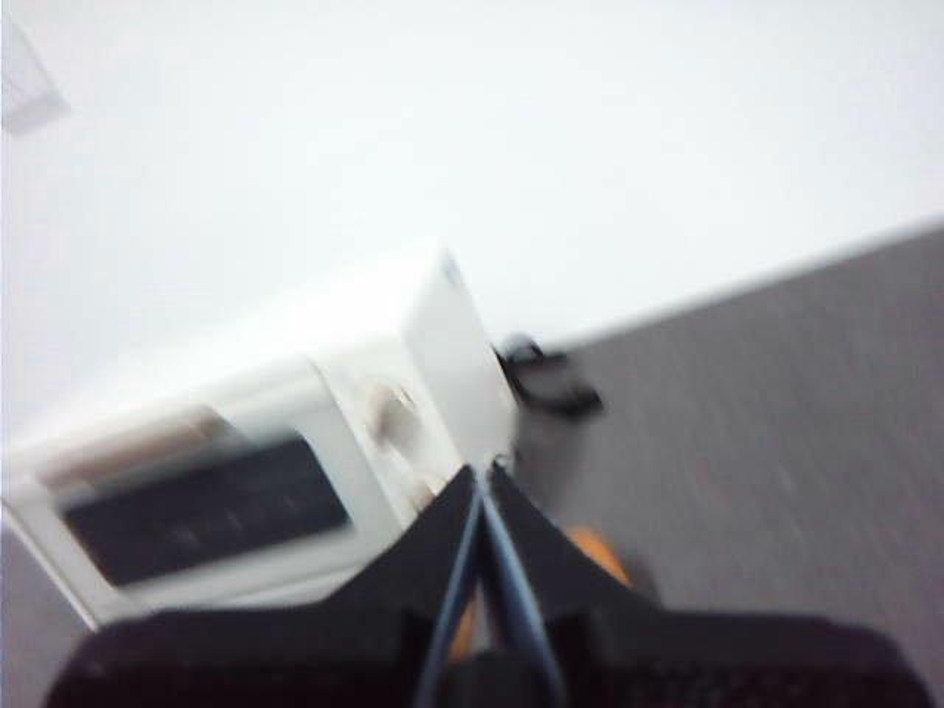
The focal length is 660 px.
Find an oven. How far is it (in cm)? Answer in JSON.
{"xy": [267, 472], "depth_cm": 48.0}
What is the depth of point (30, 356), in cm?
86.6
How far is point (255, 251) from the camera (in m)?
0.79
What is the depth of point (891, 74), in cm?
66.9
